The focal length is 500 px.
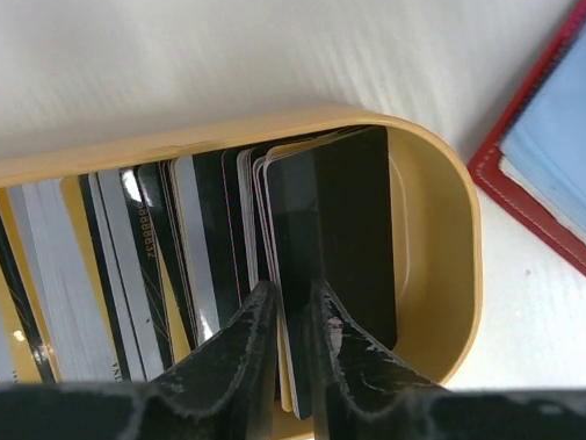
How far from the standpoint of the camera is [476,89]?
0.587ft

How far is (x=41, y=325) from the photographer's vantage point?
0.16 m

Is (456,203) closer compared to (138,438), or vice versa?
(138,438)

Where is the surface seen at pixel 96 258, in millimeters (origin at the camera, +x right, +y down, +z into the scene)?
(-61, 12, 156)

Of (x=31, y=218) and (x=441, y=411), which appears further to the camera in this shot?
(x=31, y=218)

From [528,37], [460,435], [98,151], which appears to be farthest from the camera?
[528,37]

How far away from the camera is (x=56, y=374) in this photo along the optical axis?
0.16 meters

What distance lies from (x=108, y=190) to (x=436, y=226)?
0.11m

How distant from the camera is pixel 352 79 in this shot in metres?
0.17

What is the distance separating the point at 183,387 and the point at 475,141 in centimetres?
15.0

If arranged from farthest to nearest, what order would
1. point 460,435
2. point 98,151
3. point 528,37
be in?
point 528,37 → point 98,151 → point 460,435

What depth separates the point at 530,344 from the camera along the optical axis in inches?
8.62

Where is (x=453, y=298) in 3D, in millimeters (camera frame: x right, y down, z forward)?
(54, 26, 167)

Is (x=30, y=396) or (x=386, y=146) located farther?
(x=386, y=146)

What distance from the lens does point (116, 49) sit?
0.515 feet

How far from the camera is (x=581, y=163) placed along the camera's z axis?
182 millimetres

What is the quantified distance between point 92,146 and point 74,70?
0.02m

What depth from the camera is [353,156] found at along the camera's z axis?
148 millimetres

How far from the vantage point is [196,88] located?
164mm

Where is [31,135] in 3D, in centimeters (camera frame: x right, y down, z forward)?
(-8.3, -2.7, 16.1)

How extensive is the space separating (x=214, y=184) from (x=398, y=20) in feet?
0.27

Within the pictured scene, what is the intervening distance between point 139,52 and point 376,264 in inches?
3.94

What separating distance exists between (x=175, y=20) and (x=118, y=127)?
1.51 inches
